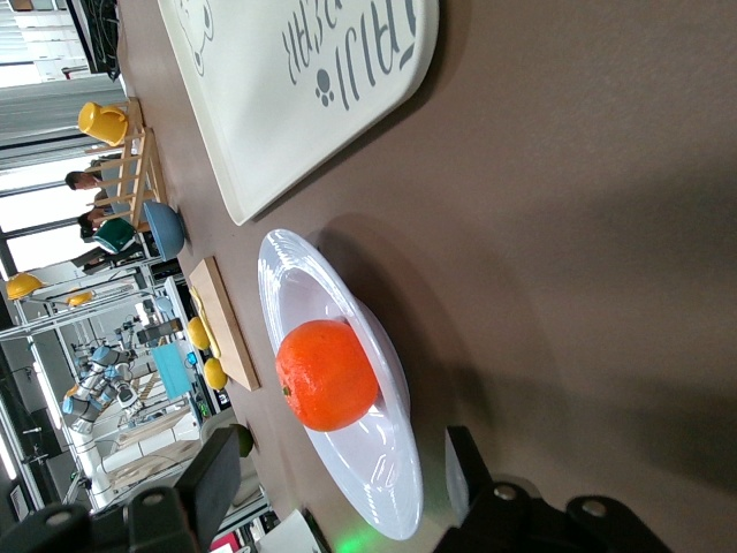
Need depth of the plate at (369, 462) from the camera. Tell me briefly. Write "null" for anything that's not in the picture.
About 322 millimeters from the camera.
